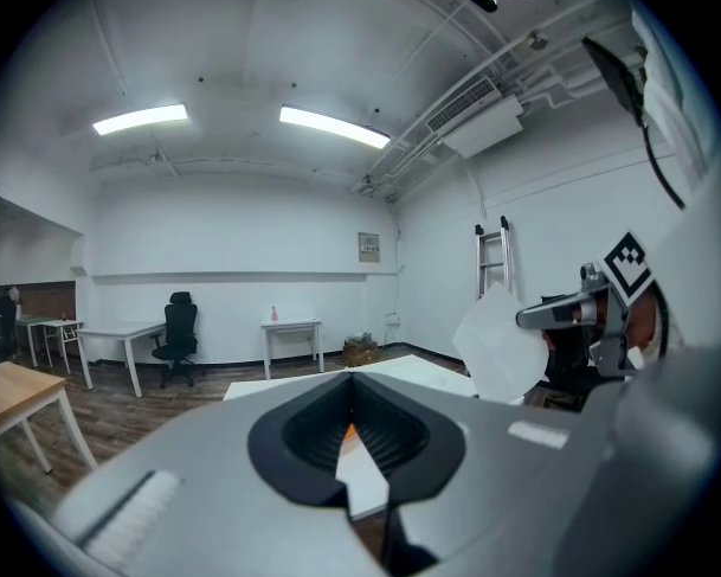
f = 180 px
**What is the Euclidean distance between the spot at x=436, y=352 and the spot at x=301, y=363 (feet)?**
6.6 feet

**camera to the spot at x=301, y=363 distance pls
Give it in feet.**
7.8 feet

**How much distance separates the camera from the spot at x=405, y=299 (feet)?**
10.1 feet

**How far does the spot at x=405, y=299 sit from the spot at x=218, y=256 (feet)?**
9.7 feet

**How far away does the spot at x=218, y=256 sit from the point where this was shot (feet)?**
6.3 feet

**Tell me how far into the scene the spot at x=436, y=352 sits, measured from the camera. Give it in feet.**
8.2 feet

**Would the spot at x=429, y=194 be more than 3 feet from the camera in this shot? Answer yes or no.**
yes

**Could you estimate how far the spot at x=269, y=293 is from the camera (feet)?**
7.5 feet

